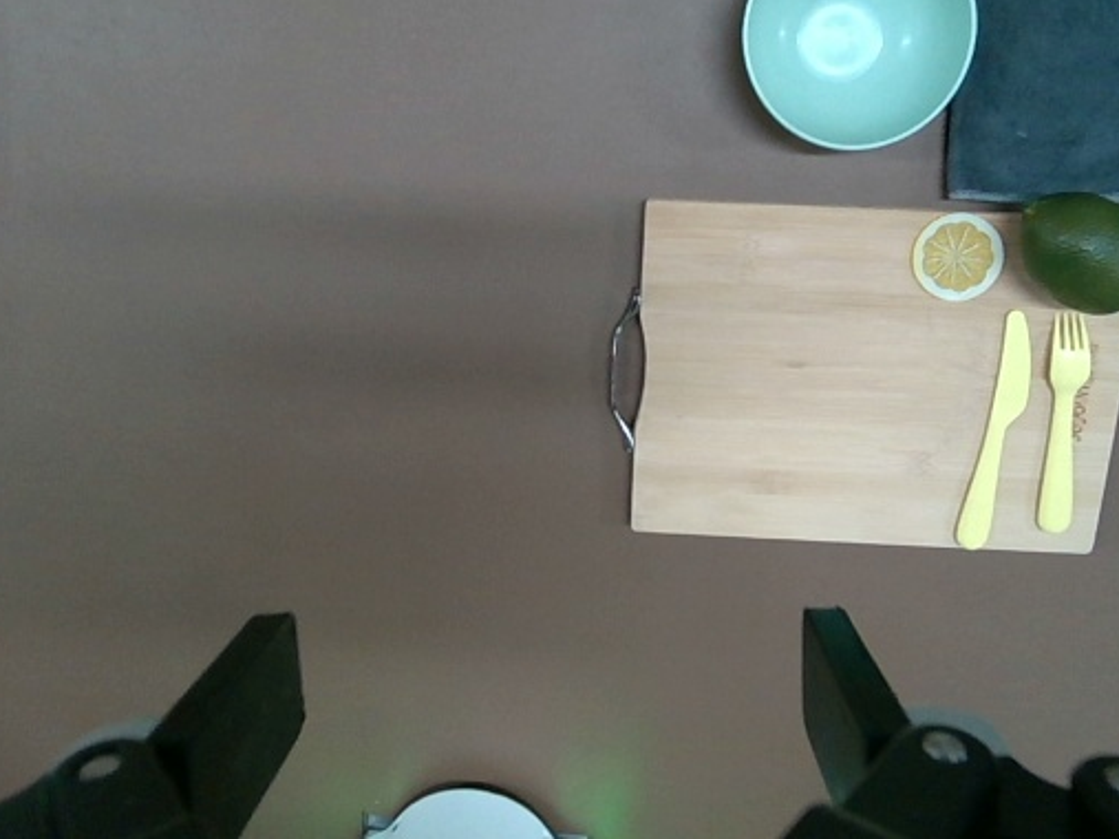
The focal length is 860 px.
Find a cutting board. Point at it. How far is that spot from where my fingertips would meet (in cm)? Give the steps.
Where the fingertips would meet: pixel (553, 623), depth: about 16.4 cm
Cutting board: pixel (817, 396), depth: about 58.3 cm
Ahead = object depth - fingertip depth = 58.3 - 16.4 = 41.9 cm
Right of the fingertips: about 15.3 cm
Down from the fingertips: about -0.3 cm
Straight-line distance = sqrt(ahead^2 + right^2 + down^2) = sqrt(41.9^2 + 15.3^2 + (-0.3)^2) = 44.6 cm
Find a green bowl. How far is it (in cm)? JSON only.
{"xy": [861, 9], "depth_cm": 52.7}
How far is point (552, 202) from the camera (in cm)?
57.0
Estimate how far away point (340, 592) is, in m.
0.64
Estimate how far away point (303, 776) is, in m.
0.68
